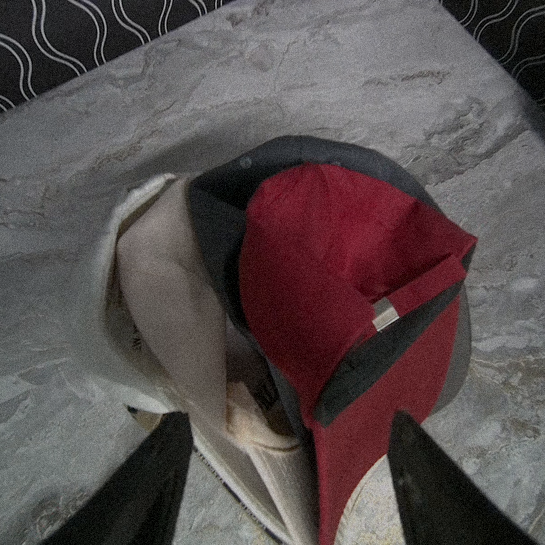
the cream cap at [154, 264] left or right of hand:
Left
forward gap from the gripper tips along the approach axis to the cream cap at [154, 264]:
81 mm
